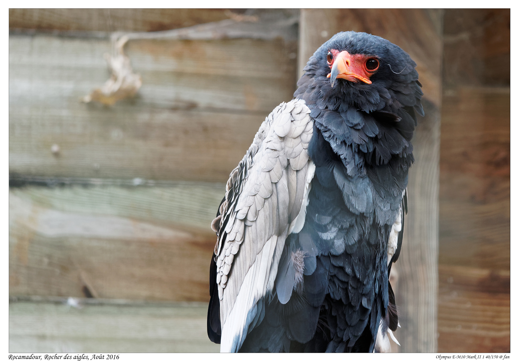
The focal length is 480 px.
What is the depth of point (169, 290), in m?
0.719
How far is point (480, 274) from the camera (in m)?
0.667
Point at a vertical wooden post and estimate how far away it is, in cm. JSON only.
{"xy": [425, 144], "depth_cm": 66.1}
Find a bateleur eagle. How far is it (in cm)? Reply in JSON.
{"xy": [318, 207], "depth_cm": 54.8}
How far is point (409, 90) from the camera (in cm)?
55.3
